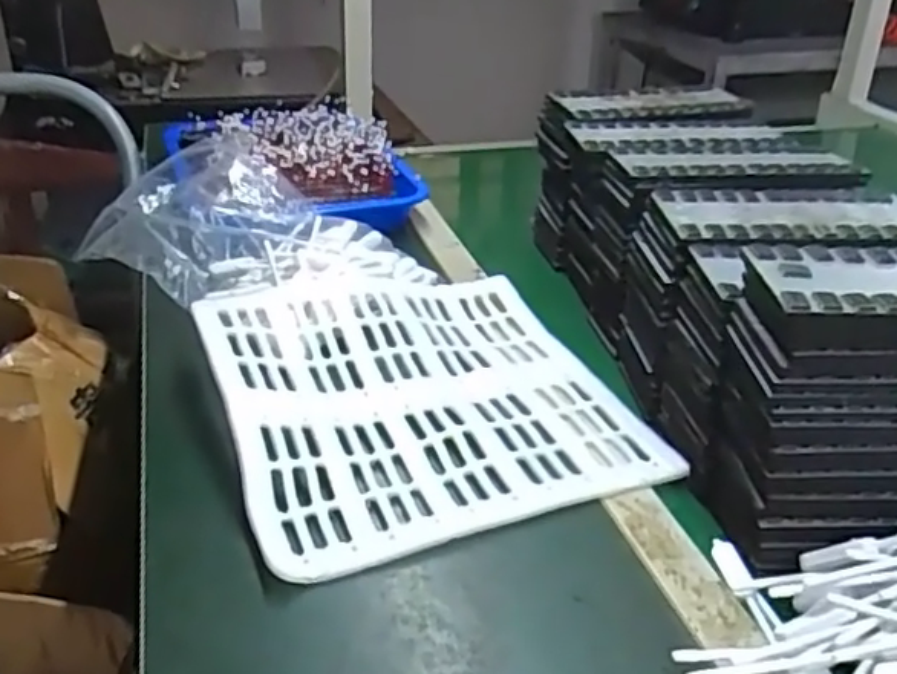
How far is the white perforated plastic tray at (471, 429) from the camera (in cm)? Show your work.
Edge pixels: (262, 557), (671, 447)
Actual span ≈ 33.1 cm
Apparent span = √((671 - 262)² + (557 - 447)²) = 424 px
Focal length ≈ 860 px
Distance = focal length × actual span / apparent span = 860 × 33.1 / 424 = 67.1 cm
